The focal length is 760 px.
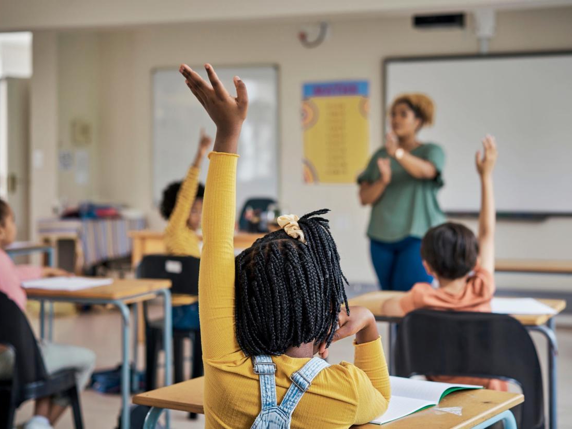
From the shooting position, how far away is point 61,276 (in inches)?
125

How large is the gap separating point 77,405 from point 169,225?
1.03 metres

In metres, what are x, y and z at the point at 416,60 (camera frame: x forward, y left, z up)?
(6.04, -1.03, 1.22)

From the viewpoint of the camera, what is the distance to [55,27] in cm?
425

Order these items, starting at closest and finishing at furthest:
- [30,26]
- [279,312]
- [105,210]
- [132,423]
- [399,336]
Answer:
1. [279,312]
2. [132,423]
3. [399,336]
4. [30,26]
5. [105,210]

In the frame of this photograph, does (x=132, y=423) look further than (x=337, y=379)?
Yes

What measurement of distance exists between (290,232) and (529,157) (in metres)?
4.99

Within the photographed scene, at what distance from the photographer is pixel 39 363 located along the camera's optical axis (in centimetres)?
244

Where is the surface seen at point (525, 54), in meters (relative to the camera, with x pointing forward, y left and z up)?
(5.78, -1.82, 1.22)

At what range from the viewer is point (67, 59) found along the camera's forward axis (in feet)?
21.8

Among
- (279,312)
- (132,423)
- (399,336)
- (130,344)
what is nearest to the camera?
(279,312)

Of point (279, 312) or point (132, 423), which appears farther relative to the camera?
point (132, 423)

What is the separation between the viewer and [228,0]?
3.96 meters

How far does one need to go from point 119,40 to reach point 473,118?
127 inches

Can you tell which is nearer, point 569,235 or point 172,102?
point 569,235

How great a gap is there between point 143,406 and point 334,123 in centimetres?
495

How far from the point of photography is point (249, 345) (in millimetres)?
1138

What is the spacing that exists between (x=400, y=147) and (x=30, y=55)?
4.90 metres

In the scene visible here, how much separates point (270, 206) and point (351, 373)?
14.1 feet

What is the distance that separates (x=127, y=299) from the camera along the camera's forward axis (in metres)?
2.75

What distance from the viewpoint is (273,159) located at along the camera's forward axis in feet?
21.4

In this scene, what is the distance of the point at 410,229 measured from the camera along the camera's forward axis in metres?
3.27

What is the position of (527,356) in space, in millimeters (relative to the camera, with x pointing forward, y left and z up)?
(1900, -603, -356)
